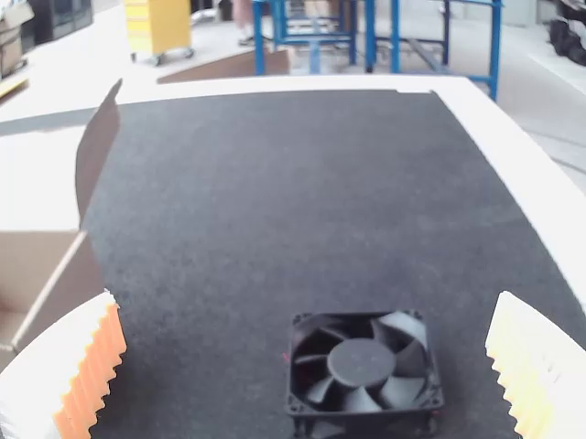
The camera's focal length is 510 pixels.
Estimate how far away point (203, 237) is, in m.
0.501
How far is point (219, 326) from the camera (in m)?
0.388
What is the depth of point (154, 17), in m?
4.419
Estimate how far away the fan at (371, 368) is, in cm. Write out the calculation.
Real span ≈ 9.3 cm
Edge pixels: (289, 371), (435, 366)
Span in the image = √((435 - 289)² + (371 - 366)²) = 146 px
Distance = focal length × real span / span in the image = 510 × 9.3 / 146 = 32.5 cm
